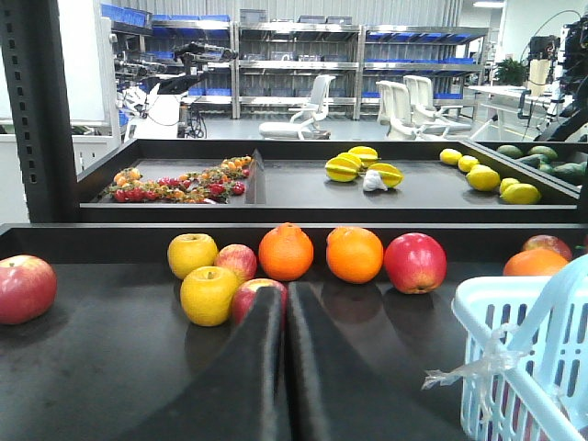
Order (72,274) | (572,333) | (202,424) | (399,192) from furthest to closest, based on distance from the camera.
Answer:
(399,192) > (72,274) > (572,333) > (202,424)

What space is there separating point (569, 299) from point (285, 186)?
99.9cm

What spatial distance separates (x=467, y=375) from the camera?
34.6 centimetres

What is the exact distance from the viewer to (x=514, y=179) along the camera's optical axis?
118.5 cm

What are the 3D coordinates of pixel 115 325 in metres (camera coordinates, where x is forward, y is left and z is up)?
(0.619, 0.225, -0.168)

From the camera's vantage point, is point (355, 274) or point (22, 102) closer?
point (355, 274)

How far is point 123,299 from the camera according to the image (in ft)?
2.25

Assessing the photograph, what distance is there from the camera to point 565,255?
0.74m

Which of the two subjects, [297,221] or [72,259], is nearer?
[72,259]

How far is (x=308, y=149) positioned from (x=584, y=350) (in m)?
1.16

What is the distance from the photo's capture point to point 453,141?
5.133 ft

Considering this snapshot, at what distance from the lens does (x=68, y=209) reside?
854 mm

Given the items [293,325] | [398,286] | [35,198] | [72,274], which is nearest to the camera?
[293,325]

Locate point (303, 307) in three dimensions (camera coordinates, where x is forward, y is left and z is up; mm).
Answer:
(104, -5, -24)

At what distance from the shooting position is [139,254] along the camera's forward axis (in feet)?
2.64

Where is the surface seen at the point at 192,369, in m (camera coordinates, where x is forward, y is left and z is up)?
(0.536, 0.105, -0.198)

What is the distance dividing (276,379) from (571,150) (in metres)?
1.81

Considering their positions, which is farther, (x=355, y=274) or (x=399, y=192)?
(x=399, y=192)

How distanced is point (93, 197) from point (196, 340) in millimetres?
643

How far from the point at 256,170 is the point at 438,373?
0.93 metres

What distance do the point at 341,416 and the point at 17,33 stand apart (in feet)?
2.74

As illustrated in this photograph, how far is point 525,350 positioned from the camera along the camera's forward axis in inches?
12.95

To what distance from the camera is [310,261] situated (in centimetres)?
74.5
